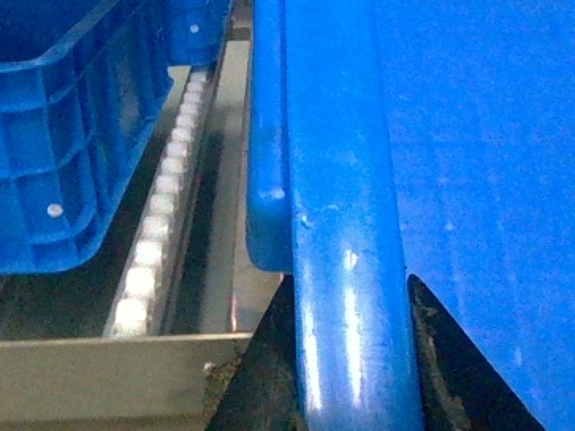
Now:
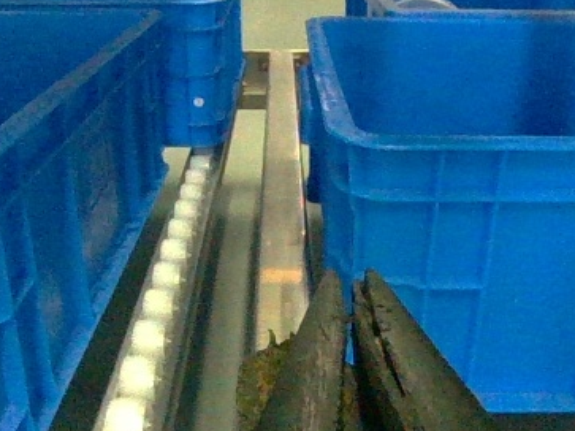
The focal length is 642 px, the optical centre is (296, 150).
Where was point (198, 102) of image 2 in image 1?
[194, 28]
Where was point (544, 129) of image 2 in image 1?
hidden
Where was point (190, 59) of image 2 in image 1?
out of view
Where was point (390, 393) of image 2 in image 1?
on the gripper
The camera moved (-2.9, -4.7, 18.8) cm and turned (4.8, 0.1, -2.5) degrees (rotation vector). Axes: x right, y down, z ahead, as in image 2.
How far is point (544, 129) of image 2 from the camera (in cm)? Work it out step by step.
Same point in image 1: hidden, so can't triangulate
Estimated depth ≈ 64.4 cm
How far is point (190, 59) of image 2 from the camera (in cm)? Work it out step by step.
Same point in image 1: out of view, so can't triangulate
Estimated depth ≈ 68.6 cm
